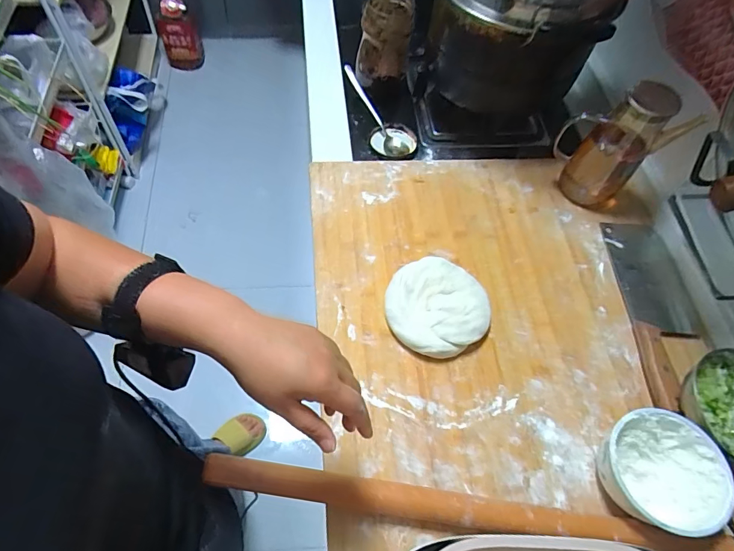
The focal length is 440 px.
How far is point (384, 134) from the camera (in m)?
0.77
